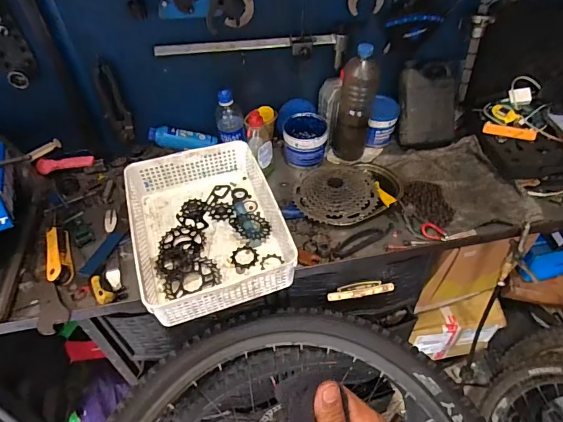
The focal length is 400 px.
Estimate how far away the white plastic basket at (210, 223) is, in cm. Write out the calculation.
Edges: (183, 151), (223, 310)
Physical span across the line of sight ≈ 30.2 cm
Span in pixels = √((223 − 183)² + (310 − 151)²) = 164 px
Distance from the camera = focal length × physical span / span in pixels = 400 × 30.2 / 164 = 73.7 cm
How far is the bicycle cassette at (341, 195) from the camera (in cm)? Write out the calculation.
Edges: (293, 195), (378, 195)
Physical span across the line of sight ≈ 17.9 cm
Span in pixels = 378 − 293 = 85 px
Distance from the camera = focal length × physical span / span in pixels = 400 × 17.9 / 85 = 84.2 cm
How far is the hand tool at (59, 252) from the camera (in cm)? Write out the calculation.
Edges: (60, 228), (60, 284)
Physical span across the line of sight ≈ 10.5 cm
Span in pixels = 284 − 228 = 56 px
Distance from the camera = focal length × physical span / span in pixels = 400 × 10.5 / 56 = 75.0 cm
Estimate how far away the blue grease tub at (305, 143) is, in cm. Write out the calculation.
Edges: (305, 112), (305, 168)
Physical span across the line of sight ≈ 12.8 cm
Span in pixels = 168 − 112 = 56 px
Distance from the camera = focal length × physical span / span in pixels = 400 × 12.8 / 56 = 91.4 cm
